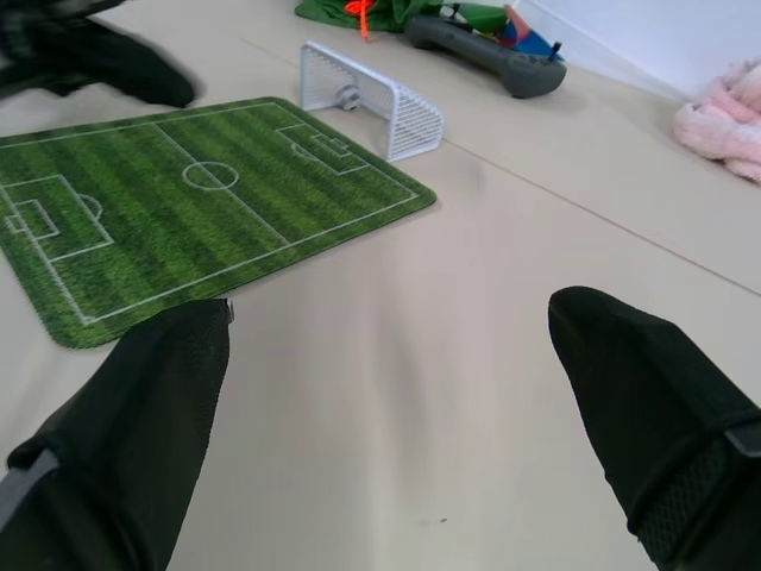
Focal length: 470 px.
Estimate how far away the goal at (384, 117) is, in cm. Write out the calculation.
Real size ≈ 12.5 cm
Endpoints: (300, 71), (438, 146)
Apparent size = √((438 − 300)² + (146 − 71)²) = 157 px
Distance from the camera = focal length × real size ÷ apparent size = 470 × 12.5 ÷ 157 = 37.4 cm
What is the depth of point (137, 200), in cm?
26.0
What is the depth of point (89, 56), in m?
0.260
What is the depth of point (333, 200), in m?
0.292
